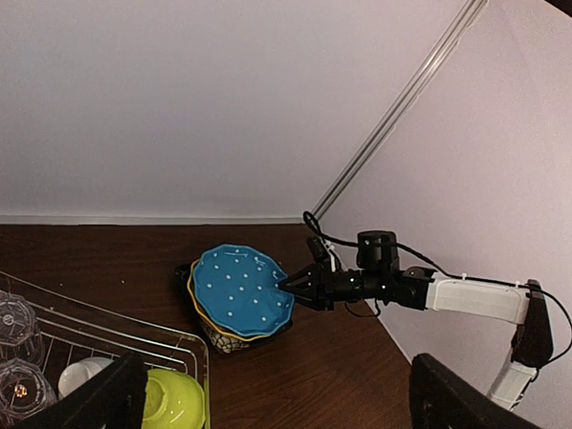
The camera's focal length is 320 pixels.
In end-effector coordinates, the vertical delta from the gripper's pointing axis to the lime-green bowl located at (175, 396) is 24 cm down.
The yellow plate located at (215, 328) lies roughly 43 cm from the fingertips.
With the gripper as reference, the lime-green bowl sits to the left.
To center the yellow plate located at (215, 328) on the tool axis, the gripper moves 10 cm left and 29 cm down.
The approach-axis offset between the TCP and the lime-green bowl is 14 cm.
